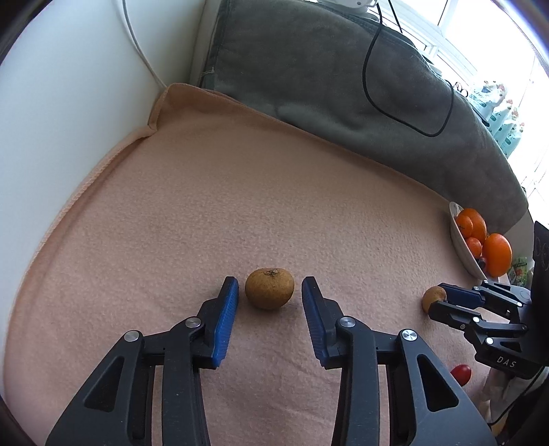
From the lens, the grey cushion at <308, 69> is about 20.6cm away.
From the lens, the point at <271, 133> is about 24.8cm away.
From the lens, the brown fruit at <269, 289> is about 11.0cm away.
